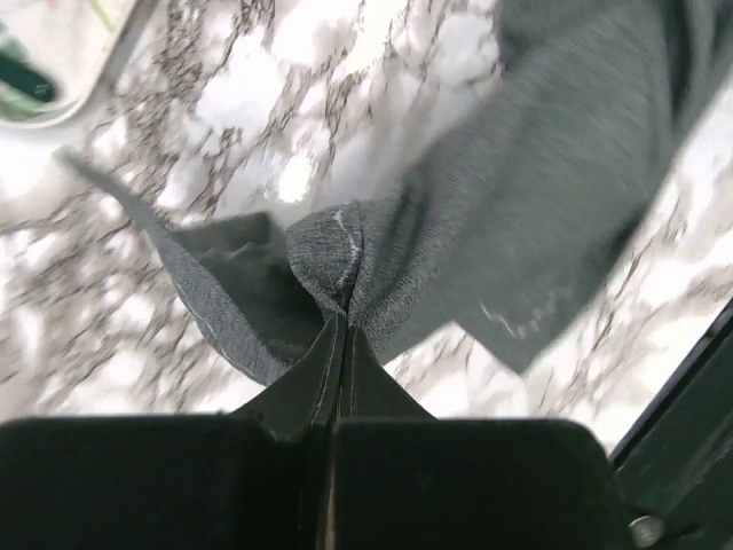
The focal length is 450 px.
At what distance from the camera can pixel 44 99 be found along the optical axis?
25.3 centimetres

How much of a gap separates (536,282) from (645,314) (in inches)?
3.72

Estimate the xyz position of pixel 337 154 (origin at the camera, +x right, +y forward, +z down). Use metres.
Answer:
(-0.020, 0.278, -0.078)

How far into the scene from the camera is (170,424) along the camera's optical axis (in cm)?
3.4

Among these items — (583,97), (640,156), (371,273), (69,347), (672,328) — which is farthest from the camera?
(672,328)

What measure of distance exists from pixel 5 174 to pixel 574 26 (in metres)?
0.34

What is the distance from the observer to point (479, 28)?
0.865ft

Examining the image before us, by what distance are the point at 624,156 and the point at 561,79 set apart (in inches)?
2.54

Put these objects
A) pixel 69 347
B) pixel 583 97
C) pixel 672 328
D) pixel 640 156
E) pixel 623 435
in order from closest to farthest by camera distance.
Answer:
pixel 583 97 < pixel 640 156 < pixel 69 347 < pixel 672 328 < pixel 623 435

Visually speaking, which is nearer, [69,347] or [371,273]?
[371,273]

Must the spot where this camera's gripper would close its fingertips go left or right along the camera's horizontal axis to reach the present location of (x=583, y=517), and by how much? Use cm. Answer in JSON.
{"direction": "right", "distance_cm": 2.1}

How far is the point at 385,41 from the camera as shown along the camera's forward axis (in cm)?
26.3

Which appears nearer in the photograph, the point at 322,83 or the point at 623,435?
the point at 322,83

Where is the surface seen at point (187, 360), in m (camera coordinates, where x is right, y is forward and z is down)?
(-0.125, 0.306, 0.055)

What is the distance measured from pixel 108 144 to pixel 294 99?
0.382 ft

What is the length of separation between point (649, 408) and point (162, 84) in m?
0.41

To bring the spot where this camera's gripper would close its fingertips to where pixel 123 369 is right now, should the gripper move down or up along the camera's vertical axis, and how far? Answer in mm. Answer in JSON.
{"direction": "down", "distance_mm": 42}

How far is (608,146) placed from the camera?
0.26 metres

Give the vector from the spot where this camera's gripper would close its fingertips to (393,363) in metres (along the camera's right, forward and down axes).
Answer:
(0.023, 0.165, 0.039)

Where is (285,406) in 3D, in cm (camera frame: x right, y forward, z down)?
(-1.5, 8.1, 2.3)

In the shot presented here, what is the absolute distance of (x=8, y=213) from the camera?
0.904 ft

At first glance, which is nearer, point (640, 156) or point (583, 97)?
point (583, 97)

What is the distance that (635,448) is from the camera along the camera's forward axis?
0.35 metres

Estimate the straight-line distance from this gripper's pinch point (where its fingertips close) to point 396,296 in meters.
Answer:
0.03

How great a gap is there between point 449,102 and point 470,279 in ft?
0.36

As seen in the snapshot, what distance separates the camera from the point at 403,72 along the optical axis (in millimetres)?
268

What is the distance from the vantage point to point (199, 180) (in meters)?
0.28
